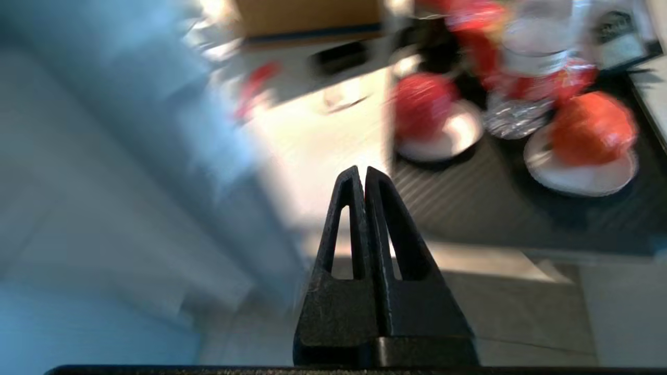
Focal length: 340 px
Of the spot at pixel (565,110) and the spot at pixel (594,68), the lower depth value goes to the spot at pixel (565,110).
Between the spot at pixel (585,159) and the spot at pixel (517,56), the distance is 134 mm.
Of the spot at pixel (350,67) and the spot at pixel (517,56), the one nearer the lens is the spot at pixel (517,56).
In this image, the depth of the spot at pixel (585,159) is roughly 359 mm.
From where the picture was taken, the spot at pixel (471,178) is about 409 mm away.
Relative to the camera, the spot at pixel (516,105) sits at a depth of 383 mm.
